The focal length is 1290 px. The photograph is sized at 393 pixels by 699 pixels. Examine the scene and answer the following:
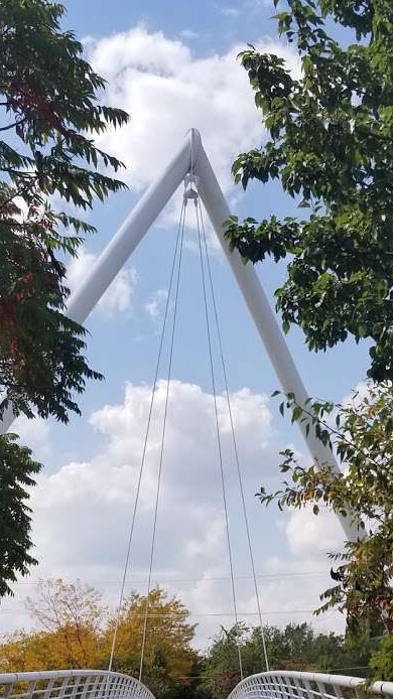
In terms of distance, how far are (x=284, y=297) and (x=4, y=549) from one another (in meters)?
2.70

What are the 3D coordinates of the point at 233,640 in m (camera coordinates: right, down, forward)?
(1.77, 14.00, 61.57)

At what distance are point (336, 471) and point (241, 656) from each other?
50511 millimetres

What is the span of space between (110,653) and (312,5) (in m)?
49.4

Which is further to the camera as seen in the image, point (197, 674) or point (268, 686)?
point (197, 674)

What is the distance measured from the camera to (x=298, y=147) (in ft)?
28.4

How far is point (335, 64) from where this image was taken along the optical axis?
8677 millimetres

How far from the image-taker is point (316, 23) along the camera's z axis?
887cm

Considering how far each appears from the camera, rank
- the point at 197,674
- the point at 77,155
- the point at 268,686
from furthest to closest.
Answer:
1. the point at 197,674
2. the point at 268,686
3. the point at 77,155

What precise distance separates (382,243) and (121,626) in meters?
55.3

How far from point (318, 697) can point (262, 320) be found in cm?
1837

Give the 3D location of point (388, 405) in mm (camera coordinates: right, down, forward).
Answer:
(1309, 384, 8811)

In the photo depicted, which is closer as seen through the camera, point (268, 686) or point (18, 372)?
point (18, 372)

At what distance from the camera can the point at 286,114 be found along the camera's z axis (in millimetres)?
8743

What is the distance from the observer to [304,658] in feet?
160

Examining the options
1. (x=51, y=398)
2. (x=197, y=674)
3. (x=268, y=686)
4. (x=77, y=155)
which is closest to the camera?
(x=77, y=155)

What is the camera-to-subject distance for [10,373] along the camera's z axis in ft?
27.3

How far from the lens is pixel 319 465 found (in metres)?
10.7

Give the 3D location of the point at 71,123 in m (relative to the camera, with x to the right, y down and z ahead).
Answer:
(-0.72, -1.29, 7.43)

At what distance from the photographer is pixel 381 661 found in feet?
19.1

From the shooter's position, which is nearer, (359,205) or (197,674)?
(359,205)

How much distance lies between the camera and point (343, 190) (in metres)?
8.50

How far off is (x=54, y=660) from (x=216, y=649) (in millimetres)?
12544
